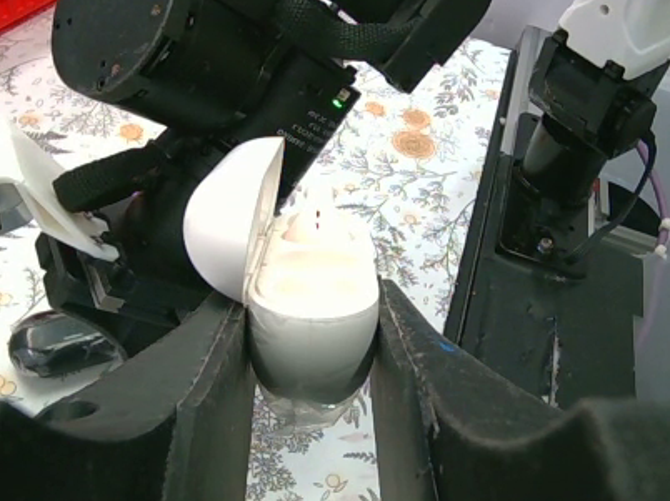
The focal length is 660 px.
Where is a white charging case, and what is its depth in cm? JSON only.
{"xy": [309, 295], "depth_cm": 11.2}
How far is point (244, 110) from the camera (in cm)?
23.4
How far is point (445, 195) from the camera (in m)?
0.538
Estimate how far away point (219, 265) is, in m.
0.113
